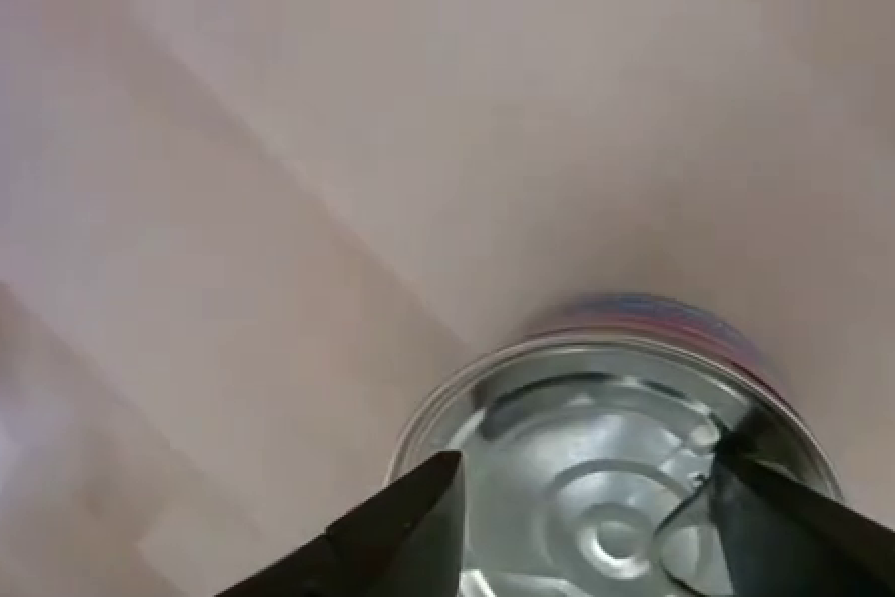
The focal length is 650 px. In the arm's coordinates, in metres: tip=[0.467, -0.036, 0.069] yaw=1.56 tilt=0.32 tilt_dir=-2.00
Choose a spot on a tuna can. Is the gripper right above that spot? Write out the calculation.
Tuna can: at (587, 413)
Spot straight below the gripper: (597, 461)
Gap right in the image ≈ -0.002 m
Gap up in the image ≈ 0.009 m
Image right, in the arm's axes = (cos(yaw), sin(yaw)) = (cos(1.56), sin(1.56)) = (0.011, 1.000)
Image up, in the arm's axes = (-sin(yaw), cos(yaw)) = (-1.000, 0.011)
Move = gap right × image right + gap up × image up = -0.002 × (0.011, 1.000) + 0.009 × (-1.000, 0.011) = (-0.009, -0.002) m
Target = tip + move = (0.467, -0.036) + (-0.009, -0.002) = (0.458, -0.038) m
Length of the move = √((-0.009)² + (-0.002)²) = 0.009 m
Lined up (within 0.02 m)? 0.009 < 0.02, so yes
